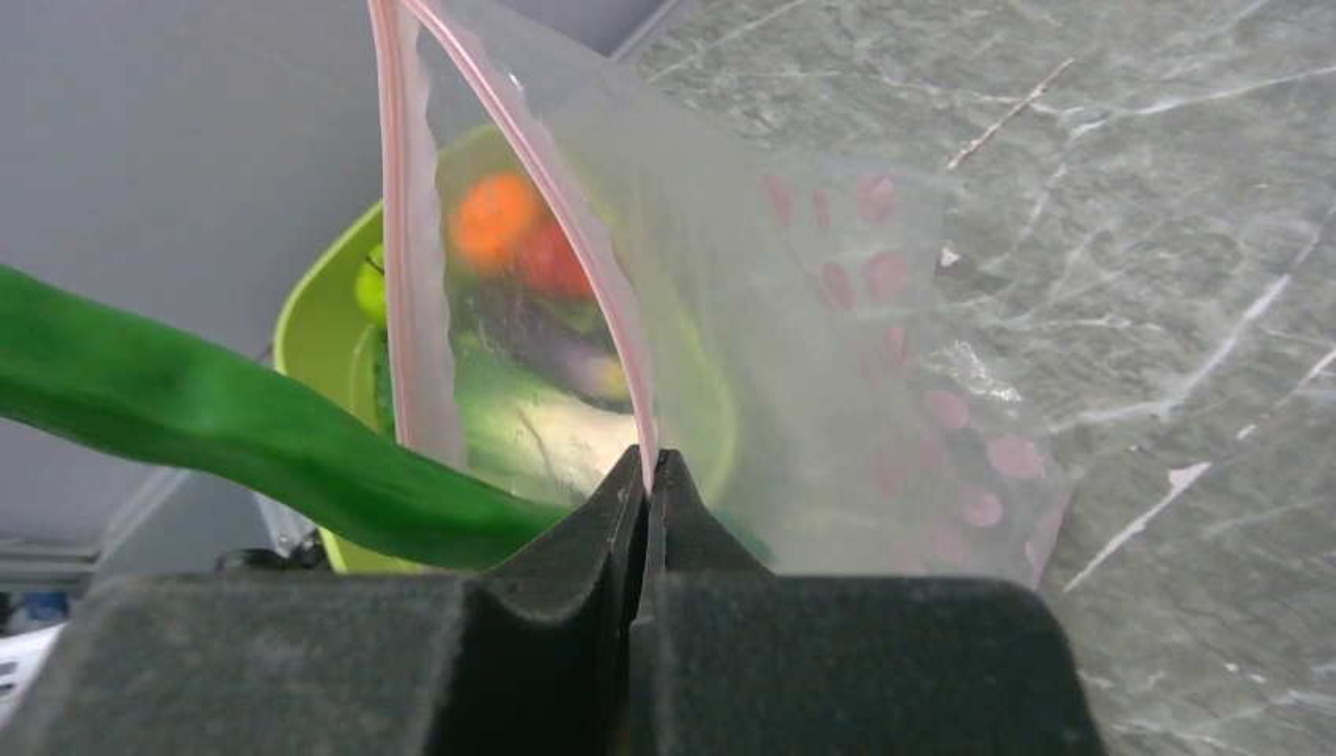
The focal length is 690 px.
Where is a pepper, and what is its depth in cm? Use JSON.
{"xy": [126, 386], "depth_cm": 9.6}
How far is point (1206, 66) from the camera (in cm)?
41.2
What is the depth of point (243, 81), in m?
0.48
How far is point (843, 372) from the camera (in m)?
0.43
